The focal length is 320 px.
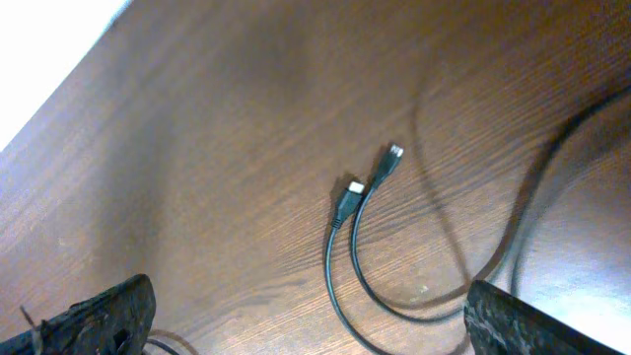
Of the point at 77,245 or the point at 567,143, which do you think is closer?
the point at 567,143

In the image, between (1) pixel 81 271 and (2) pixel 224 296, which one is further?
(1) pixel 81 271

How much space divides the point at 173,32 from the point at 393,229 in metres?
0.342

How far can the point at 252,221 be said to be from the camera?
357 mm

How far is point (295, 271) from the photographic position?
0.341m

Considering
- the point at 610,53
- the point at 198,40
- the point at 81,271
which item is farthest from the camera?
the point at 81,271

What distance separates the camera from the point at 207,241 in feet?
1.250

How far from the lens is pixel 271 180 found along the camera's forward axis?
0.345 meters

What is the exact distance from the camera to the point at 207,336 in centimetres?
38.9

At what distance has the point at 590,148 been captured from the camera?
0.243 meters

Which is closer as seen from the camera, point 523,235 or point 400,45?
point 523,235

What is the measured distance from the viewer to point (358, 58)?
30.4 centimetres

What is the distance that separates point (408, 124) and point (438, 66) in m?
0.055

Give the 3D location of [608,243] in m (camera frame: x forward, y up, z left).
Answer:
(0.242, -0.050, -0.226)

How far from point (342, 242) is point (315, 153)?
0.305 ft

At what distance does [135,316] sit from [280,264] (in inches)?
10.57

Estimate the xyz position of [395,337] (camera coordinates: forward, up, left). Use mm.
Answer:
(305, -154, -80)

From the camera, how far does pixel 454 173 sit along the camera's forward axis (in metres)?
0.279

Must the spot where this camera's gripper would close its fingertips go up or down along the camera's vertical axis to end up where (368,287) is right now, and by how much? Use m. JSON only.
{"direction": "down", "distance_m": 0.072}

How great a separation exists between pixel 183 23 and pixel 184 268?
0.975 feet

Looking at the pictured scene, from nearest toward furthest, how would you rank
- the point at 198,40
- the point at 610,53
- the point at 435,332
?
1. the point at 610,53
2. the point at 435,332
3. the point at 198,40

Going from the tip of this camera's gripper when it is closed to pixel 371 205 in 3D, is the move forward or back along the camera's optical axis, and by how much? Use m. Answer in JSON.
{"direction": "forward", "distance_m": 0.212}

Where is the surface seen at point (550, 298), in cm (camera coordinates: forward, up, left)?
(25.8, -9.8, -19.3)

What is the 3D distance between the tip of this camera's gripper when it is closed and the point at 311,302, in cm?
26.0

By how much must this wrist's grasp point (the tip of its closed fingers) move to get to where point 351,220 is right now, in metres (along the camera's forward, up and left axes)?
(0.220, -0.007, -0.038)

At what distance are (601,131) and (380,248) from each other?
19.7 centimetres

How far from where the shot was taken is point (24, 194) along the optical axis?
0.514 meters
